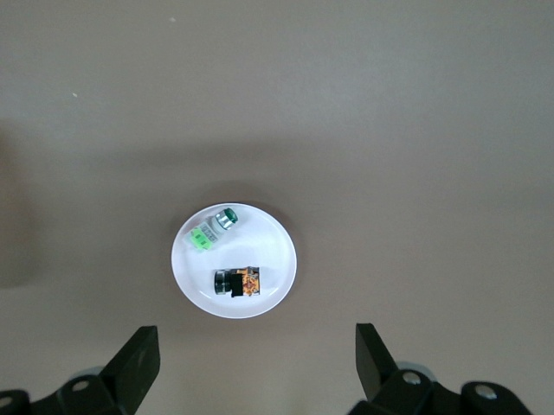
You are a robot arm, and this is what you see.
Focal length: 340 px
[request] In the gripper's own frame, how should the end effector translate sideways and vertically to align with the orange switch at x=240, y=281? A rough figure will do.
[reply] The alignment correction needed for the orange switch at x=240, y=281 in the gripper's own frame is 4 cm to the left and 8 cm down.
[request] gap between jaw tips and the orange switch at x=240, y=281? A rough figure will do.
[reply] Measured at the fingertips, my distance to the orange switch at x=240, y=281 is 33 cm.
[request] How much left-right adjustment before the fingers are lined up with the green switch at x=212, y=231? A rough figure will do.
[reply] For the fingers to line up with the green switch at x=212, y=231, the hand should shift 8 cm to the left.
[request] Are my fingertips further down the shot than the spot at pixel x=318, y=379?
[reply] No.
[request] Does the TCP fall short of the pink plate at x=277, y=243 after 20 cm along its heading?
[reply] yes
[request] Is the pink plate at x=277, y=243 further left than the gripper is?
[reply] no
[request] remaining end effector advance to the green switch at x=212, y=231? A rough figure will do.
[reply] Along the tool axis, the green switch at x=212, y=231 sits beyond the tool tip by 31 cm.
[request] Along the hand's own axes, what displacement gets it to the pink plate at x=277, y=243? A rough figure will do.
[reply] The hand-frame displacement from the fingertips to the pink plate at x=277, y=243 is 1 cm to the right, 3 cm down and 33 cm forward.
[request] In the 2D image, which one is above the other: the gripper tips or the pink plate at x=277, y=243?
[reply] In the 2D image, the pink plate at x=277, y=243 is above the gripper tips.
